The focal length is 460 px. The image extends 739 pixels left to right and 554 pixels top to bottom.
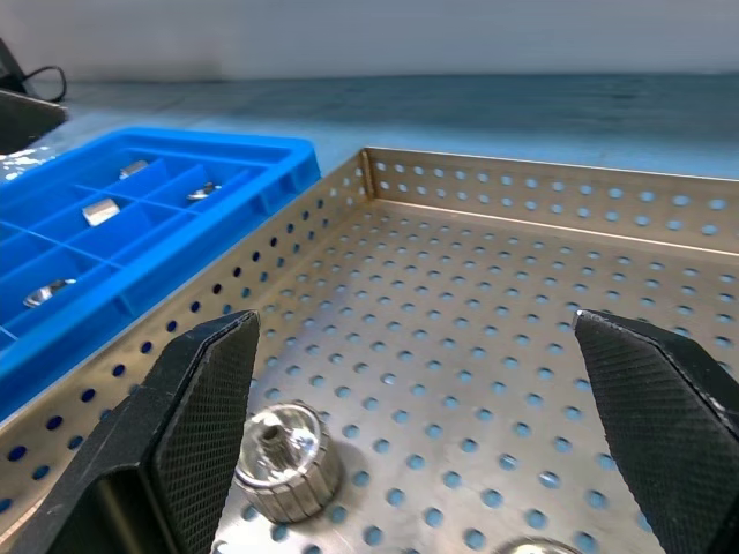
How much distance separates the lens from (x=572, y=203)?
10.31 inches

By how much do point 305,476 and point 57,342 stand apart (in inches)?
4.52

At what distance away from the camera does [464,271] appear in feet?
0.815

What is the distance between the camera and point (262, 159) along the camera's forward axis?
12.34 inches

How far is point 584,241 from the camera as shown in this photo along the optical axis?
0.246 m

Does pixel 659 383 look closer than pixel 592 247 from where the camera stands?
Yes

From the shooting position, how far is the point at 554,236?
0.254 metres

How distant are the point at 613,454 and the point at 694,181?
20.6cm

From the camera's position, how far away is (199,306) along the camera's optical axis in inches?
8.94

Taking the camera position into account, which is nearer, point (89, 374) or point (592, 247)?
point (89, 374)

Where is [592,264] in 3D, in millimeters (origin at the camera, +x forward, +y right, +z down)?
(232, 119, -7)

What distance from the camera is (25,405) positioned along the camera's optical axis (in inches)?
6.77

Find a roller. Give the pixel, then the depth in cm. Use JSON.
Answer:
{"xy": [286, 462], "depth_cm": 15.7}

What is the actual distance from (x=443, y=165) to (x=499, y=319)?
12.2 cm

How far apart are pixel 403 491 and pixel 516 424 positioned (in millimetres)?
50

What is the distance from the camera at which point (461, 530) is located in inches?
5.81

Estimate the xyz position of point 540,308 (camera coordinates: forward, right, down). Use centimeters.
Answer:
(21.6, 8.6, 1.4)

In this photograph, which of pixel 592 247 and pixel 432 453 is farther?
pixel 592 247
